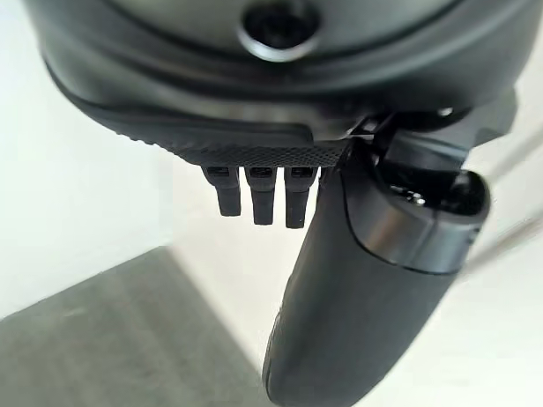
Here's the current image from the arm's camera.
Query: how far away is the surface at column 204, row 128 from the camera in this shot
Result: 6.3 centimeters
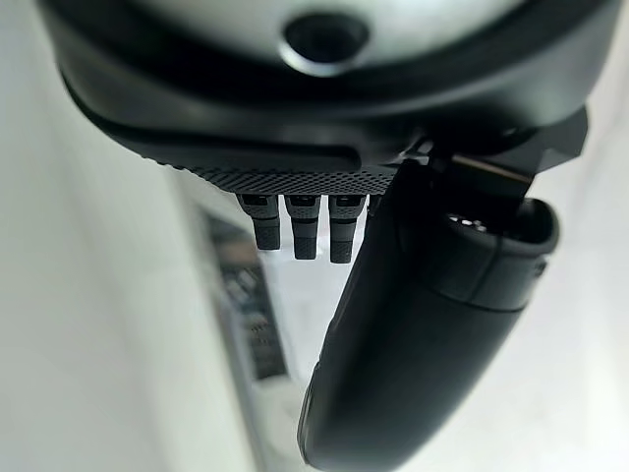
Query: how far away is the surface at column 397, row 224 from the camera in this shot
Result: 6.0 centimeters
